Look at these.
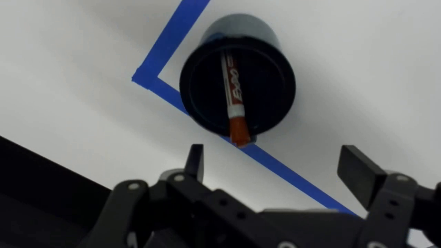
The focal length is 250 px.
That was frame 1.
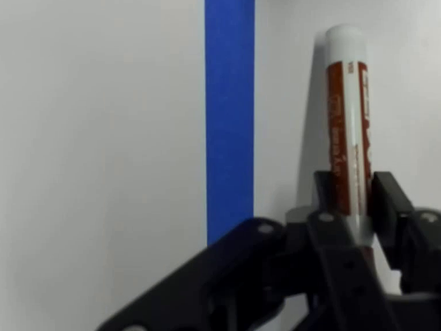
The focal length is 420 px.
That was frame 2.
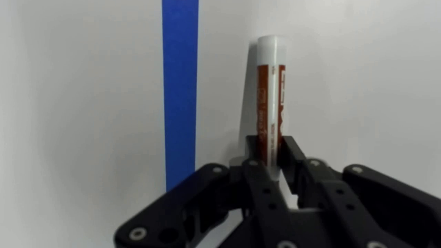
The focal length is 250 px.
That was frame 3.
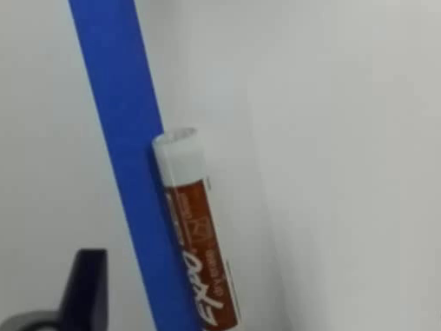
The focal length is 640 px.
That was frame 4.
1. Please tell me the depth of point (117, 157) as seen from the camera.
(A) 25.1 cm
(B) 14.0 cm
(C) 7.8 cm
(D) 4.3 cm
(A) 25.1 cm
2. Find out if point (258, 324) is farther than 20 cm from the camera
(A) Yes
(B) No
(A) Yes
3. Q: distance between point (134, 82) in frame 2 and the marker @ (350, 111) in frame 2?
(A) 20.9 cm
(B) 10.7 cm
(B) 10.7 cm
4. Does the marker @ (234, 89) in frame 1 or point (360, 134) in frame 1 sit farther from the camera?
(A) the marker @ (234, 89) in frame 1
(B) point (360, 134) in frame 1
(B) point (360, 134) in frame 1
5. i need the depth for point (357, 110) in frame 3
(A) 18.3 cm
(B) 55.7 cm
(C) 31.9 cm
(A) 18.3 cm
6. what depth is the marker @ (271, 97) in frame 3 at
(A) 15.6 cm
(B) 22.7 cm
(A) 15.6 cm
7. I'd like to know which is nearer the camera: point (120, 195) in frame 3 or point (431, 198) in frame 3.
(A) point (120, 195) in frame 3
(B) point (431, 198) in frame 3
(B) point (431, 198) in frame 3
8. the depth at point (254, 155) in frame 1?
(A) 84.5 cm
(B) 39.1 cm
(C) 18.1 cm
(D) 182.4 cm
(B) 39.1 cm
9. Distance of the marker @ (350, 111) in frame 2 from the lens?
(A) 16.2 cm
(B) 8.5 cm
(A) 16.2 cm
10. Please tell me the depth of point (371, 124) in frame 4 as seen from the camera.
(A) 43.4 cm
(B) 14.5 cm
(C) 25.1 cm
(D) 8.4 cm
(C) 25.1 cm
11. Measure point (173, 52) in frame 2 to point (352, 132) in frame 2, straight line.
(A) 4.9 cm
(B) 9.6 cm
(B) 9.6 cm
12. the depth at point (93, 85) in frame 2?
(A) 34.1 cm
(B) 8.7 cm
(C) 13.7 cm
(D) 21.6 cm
(D) 21.6 cm
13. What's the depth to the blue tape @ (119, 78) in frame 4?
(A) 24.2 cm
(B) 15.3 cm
(A) 24.2 cm
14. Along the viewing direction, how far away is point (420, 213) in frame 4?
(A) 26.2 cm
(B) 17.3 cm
(A) 26.2 cm
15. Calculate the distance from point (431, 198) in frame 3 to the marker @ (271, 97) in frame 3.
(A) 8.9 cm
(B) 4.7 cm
(A) 8.9 cm
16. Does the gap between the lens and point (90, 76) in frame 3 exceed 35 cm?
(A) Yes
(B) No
(B) No
